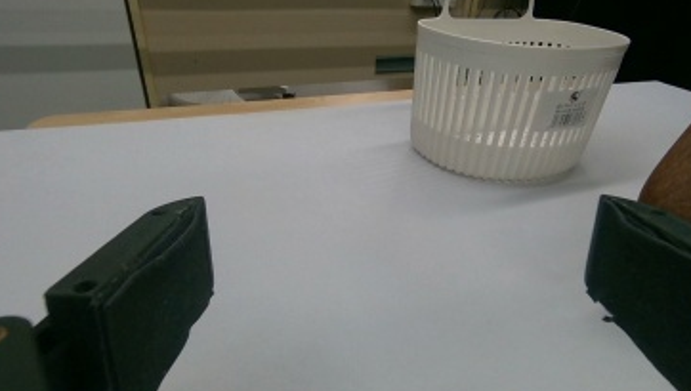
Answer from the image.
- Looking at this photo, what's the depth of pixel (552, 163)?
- about 30.5 cm
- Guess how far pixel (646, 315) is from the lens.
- about 7.6 cm
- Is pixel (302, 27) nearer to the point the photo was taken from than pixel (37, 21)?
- nope
